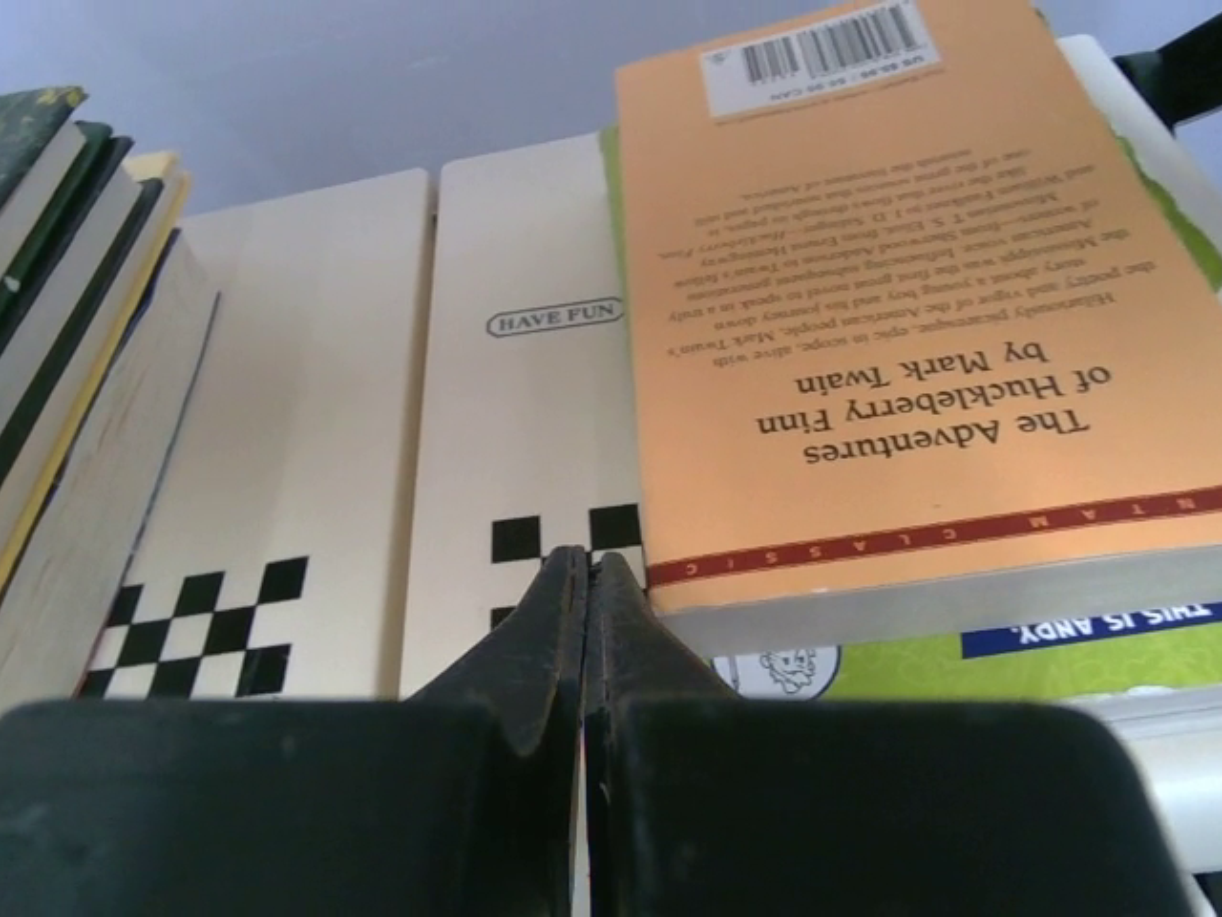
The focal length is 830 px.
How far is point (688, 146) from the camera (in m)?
0.20
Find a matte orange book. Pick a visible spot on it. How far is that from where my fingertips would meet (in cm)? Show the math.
Where the fingertips would meet: pixel (584, 569), depth ≈ 14.9 cm
Matte orange book: pixel (972, 438), depth ≈ 13.9 cm
Forward = object depth - fingertip depth = 13.9 - 14.9 = -1.0 cm
Right of the fingertips ≈ 6.6 cm
Down from the fingertips ≈ -2.3 cm
Straight-line distance = sqrt(forward^2 + right^2 + down^2) = sqrt((-1.0)^2 + 6.6^2 + (-2.3)^2) = 7.1 cm
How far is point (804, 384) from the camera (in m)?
0.15
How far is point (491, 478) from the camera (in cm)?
21.4
